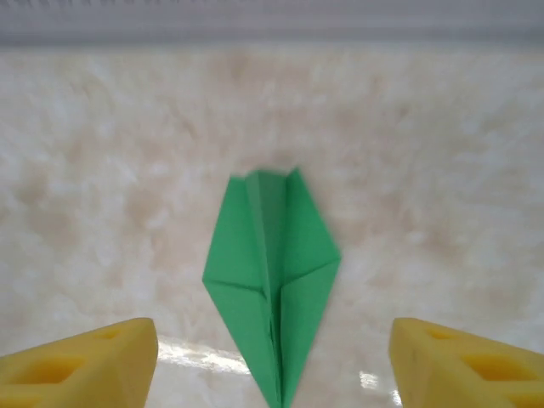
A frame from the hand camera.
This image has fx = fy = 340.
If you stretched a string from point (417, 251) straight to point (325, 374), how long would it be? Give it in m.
0.128 m
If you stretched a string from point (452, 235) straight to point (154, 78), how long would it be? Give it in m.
0.358 m
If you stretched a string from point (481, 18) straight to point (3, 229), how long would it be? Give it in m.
0.524 m
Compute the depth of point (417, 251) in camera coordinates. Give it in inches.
11.3 in
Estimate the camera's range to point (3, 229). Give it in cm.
33.5 cm
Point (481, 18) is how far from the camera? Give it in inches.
12.9 in
